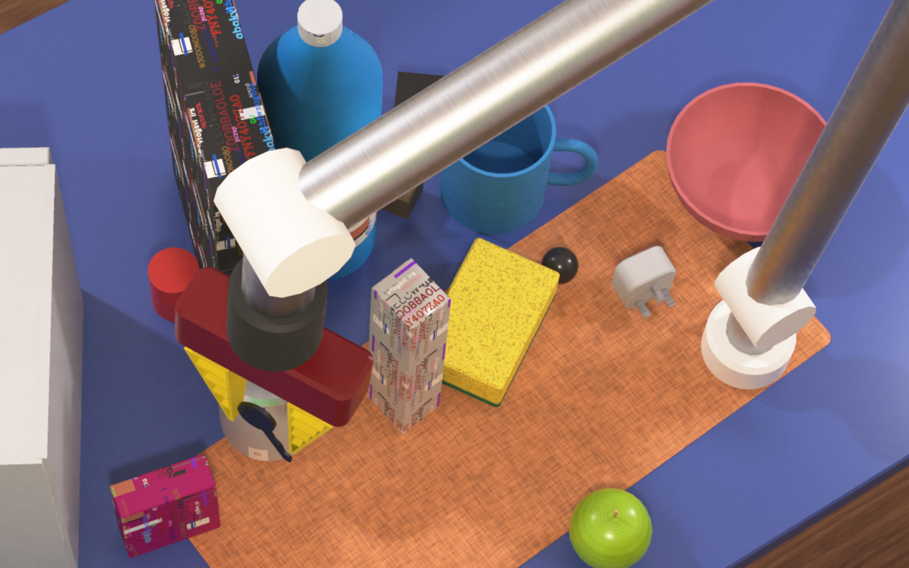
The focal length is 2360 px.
Not the pixel distance, the real one: how far is the key near 263,423 from the cylinder near 170,279? A rough figure will do.
0.4 m
Not the pixel distance, the real one: how far is the ball near 562,263 from the box near 166,505? A rough figure will do.
0.4 m
Not the pixel distance, the real one: how far is pixel 264,283 from pixel 172,165? A rough figure will do.
0.7 m
Not the pixel distance, the real one: how far is pixel 297,527 from pixel 62,181? A rough figure will do.
0.3 m
Not the pixel distance, the real one: how far is pixel 883,47 from pixel 626,526? A rough figure will do.
0.4 m
